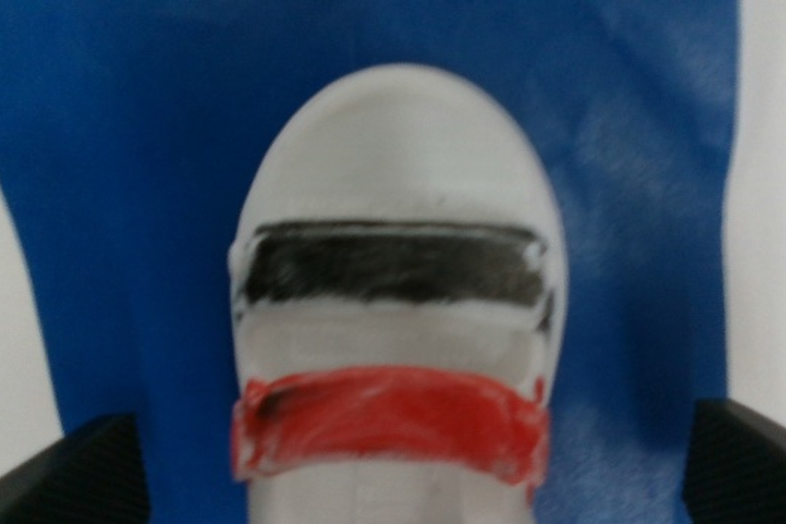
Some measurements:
[INFO] finger-to-shoe at <395, 345> gap: 0.025 m
